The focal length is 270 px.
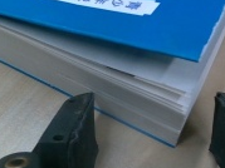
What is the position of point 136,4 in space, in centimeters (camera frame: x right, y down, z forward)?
(0.9, -3.0, 10.3)

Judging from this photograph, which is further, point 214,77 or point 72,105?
point 214,77

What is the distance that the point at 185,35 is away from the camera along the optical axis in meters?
0.083

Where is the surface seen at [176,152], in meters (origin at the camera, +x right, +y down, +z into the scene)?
(0.027, 0.029, 0.114)

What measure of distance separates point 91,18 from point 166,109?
0.040 metres

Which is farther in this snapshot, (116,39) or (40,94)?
(40,94)

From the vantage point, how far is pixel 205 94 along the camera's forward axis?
11.9cm

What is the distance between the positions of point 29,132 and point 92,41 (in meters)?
0.052

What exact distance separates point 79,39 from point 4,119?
0.060 metres

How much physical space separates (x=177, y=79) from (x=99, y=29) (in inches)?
1.17

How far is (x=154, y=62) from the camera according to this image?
0.293 feet

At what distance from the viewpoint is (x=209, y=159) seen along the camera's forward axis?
4.22 inches

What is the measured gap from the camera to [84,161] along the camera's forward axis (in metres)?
0.080

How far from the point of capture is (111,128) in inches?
4.20

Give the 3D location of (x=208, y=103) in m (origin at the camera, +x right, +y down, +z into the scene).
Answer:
(0.041, 0.008, 0.115)

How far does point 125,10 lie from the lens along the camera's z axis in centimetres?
9.6

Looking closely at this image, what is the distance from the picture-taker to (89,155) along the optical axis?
3.34 inches

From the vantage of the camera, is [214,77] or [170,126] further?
[214,77]

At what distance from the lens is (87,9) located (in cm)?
9.8

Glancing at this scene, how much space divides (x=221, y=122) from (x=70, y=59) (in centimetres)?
5.5
